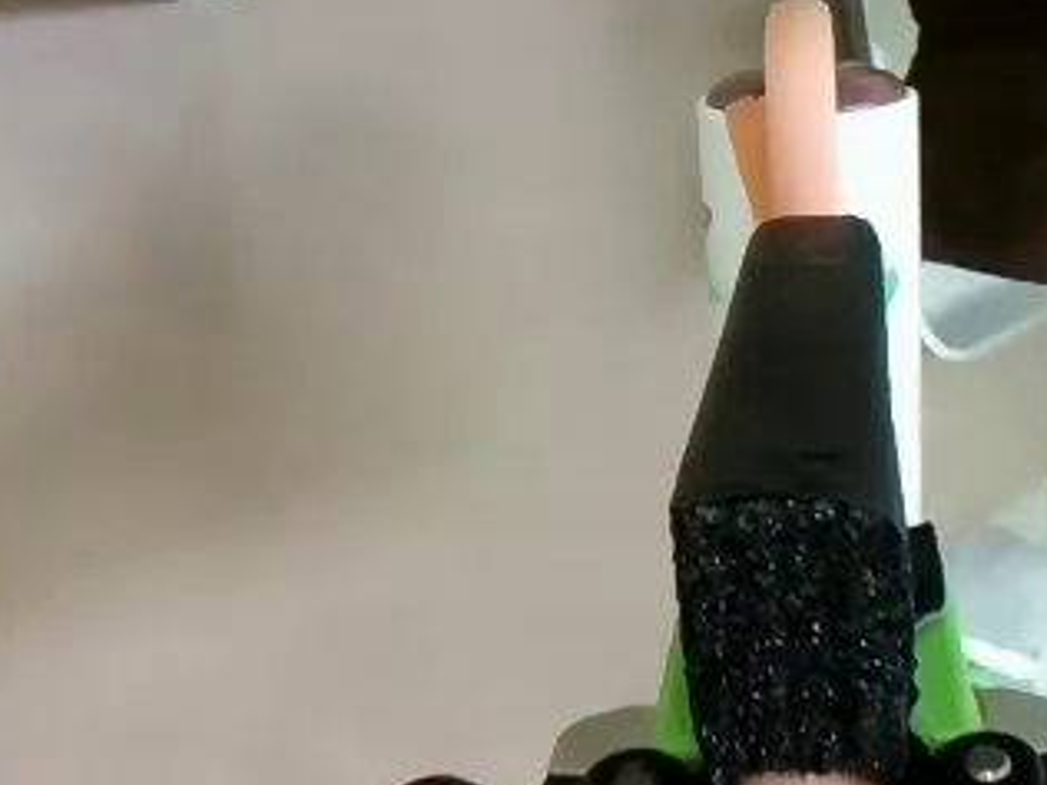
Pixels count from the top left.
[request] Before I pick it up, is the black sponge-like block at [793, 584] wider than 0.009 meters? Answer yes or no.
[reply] Yes.
